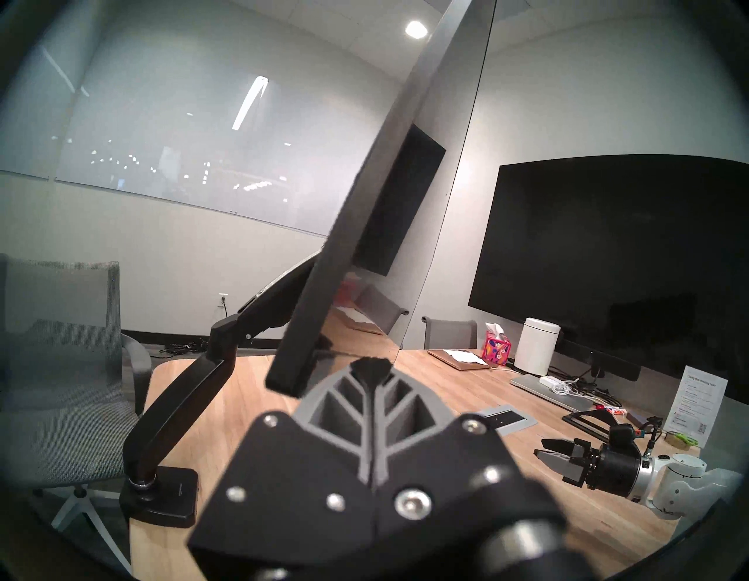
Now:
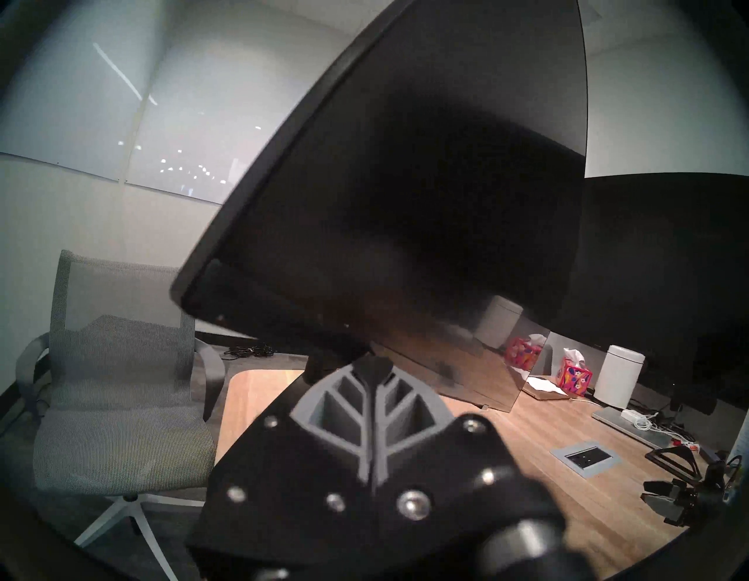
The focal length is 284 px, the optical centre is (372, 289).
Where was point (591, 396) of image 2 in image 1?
[512, 365]
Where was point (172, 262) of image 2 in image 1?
[99, 258]
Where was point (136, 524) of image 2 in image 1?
[90, 521]
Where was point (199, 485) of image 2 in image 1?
hidden
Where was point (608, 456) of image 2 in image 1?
[521, 418]
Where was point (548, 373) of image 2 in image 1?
[474, 346]
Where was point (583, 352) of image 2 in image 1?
[502, 325]
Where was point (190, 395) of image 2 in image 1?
[122, 392]
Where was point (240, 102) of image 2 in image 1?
[168, 89]
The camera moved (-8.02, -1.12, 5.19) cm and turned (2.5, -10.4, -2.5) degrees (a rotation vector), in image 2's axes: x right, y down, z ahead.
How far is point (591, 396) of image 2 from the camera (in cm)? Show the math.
Match in image 1: (512, 365)
Lens distortion: too large to triangulate
Depth ~ 117.0 cm
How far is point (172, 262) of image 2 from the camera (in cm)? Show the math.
Match in image 1: (99, 258)
Lens distortion: too large to triangulate
Depth ~ 209.2 cm
